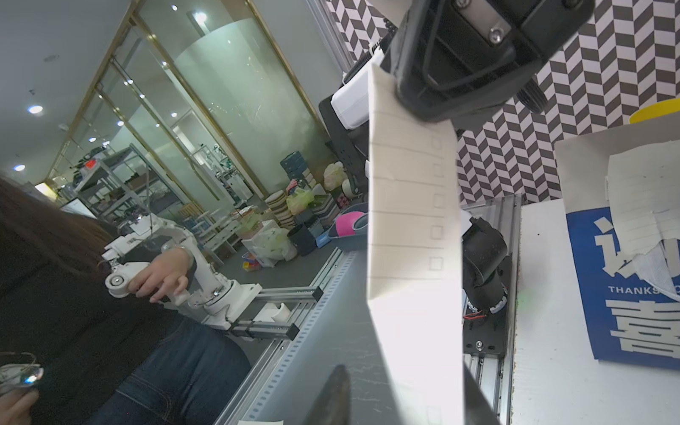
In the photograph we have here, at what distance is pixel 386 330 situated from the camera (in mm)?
82

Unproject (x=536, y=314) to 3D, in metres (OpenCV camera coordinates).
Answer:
(0.297, 0.144, 0.398)

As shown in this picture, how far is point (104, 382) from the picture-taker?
0.727 meters

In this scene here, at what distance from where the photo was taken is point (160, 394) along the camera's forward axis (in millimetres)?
787

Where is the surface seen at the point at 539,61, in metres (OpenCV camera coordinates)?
(0.093, -0.066, 0.121)

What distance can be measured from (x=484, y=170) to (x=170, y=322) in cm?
90.8

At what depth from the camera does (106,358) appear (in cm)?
74.0

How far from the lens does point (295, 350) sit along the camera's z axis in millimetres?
640

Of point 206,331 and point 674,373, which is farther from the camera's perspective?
point 206,331

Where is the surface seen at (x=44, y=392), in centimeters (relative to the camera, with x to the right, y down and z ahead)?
(-59.9, 34.1, 67.3)

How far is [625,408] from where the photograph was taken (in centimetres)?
26.9

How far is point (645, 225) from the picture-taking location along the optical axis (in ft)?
0.742

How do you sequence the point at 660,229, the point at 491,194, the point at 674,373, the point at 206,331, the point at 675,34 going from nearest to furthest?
the point at 660,229 < the point at 674,373 < the point at 675,34 < the point at 491,194 < the point at 206,331

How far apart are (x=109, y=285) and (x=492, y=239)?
2.595 feet

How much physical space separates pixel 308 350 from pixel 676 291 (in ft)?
1.890

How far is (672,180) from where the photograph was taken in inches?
8.11

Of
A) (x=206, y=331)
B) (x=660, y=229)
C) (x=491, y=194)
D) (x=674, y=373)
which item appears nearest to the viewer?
(x=660, y=229)

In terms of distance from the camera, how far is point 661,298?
0.237 m

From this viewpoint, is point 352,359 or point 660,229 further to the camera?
point 352,359

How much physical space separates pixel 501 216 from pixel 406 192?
0.609 meters

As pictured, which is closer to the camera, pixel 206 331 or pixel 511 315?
pixel 511 315

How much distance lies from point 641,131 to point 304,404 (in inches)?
23.15

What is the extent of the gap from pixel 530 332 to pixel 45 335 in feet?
3.086
